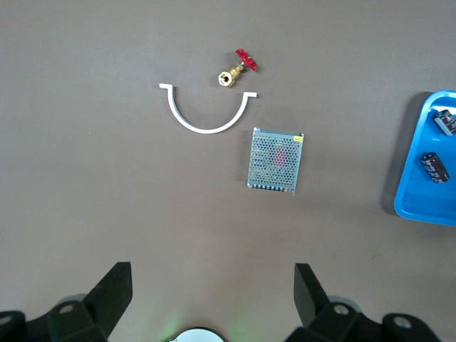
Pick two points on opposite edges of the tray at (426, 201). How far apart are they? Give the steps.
Physical size ≈ 24.5 cm
Edges: (425, 102), (425, 221)
Apparent size = 221 - 102 = 119 px
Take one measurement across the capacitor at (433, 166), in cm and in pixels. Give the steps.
Physical size ≈ 6.7 cm
Edges: (426, 153), (443, 182)
Apparent size = √((443 - 426)² + (182 - 153)²) = 34 px
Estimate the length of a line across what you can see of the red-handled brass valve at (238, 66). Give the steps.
Physical size ≈ 7.3 cm
Edges: (221, 84), (249, 56)
Apparent size = √((249 - 221)² + (84 - 56)²) = 40 px
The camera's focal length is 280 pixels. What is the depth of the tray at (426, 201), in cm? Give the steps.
Distance from the camera = focal length · physical size / apparent size = 280 · 24.5 / 119 = 57.6 cm
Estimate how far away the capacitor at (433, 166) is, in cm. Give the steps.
Distance from the camera = focal length · physical size / apparent size = 280 · 6.7 / 34 = 55.2 cm
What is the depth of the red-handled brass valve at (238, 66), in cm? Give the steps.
Distance from the camera = focal length · physical size / apparent size = 280 · 7.3 / 40 = 51.1 cm
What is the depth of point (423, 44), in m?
0.531
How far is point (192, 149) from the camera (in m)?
0.604
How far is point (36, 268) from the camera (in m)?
0.694
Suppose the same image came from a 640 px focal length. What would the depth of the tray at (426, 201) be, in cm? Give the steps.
Distance from the camera = focal length · physical size / apparent size = 640 · 24.5 / 119 = 131.8 cm
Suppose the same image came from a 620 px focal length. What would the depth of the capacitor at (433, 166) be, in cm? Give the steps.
Distance from the camera = focal length · physical size / apparent size = 620 · 6.7 / 34 = 122.2 cm
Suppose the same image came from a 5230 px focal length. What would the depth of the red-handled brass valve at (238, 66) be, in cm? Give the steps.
Distance from the camera = focal length · physical size / apparent size = 5230 · 7.3 / 40 = 954.5 cm
